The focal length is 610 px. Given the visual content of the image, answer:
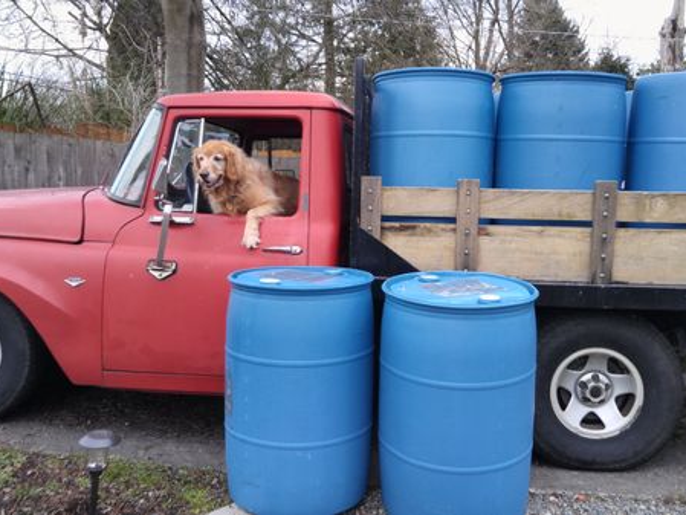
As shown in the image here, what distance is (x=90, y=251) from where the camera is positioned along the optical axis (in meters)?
3.39

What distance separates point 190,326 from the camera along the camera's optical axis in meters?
3.30

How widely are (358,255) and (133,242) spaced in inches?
49.6

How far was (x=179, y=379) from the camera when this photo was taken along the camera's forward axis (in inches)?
132

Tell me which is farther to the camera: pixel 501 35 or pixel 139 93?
pixel 501 35

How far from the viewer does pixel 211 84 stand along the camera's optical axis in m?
13.9

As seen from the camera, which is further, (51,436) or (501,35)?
(501,35)

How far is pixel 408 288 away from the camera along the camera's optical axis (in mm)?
2668

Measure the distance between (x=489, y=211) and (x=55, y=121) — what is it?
858 cm

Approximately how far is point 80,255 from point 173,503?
1437mm

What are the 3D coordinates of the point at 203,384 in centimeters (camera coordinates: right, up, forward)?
(-77, -70, 335)

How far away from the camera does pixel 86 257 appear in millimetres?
3378

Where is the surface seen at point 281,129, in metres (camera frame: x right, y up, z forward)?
(-0.40, 0.85, 4.00)

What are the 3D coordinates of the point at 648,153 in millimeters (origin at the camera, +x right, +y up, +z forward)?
(1598, 544, 3150)

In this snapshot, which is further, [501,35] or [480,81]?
[501,35]

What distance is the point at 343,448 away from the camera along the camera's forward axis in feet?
8.77

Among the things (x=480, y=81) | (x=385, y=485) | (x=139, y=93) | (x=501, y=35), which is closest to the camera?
(x=385, y=485)

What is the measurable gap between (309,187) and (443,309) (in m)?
1.22

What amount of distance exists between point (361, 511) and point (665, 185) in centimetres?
222

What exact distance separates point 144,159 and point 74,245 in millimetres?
619

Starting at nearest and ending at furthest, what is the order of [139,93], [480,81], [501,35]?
[480,81] < [139,93] < [501,35]

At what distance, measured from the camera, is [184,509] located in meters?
2.82

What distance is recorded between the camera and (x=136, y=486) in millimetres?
3003
